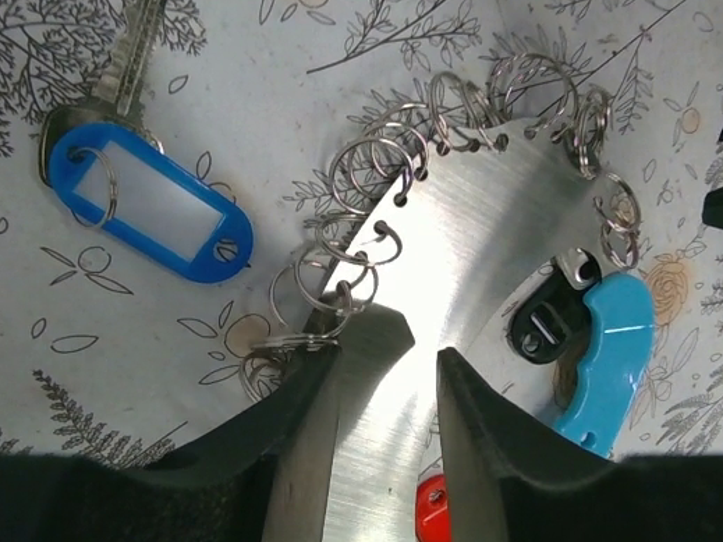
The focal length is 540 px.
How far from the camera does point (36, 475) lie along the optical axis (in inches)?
1.36

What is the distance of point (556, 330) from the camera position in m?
0.180

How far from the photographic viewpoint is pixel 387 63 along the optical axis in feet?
0.487

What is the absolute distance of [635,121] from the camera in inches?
7.17

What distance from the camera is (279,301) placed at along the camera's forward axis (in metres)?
0.149

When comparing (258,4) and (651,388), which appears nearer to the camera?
(258,4)

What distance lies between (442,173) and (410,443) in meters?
0.085

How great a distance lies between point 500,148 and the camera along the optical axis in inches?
6.46

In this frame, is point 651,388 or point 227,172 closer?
point 227,172

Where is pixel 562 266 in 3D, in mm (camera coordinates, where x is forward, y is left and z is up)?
(177, -67, 1)

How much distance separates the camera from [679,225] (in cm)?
19.8

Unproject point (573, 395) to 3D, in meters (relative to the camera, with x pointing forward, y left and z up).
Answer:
(0.187, -0.075, -0.044)

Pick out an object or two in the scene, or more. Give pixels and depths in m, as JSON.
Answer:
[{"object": "crescent steel plate", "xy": [493, 238], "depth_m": 0.168}, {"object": "blue tag", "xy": [160, 211], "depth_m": 0.133}, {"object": "blue handle", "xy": [605, 362], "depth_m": 0.180}, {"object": "red knob", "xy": [433, 517], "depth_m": 0.178}]

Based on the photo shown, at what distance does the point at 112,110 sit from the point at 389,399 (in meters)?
0.107

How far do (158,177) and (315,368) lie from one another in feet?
0.190

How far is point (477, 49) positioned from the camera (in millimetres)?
157

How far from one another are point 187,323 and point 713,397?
0.219 metres

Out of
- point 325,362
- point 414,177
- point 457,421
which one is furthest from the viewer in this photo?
point 414,177
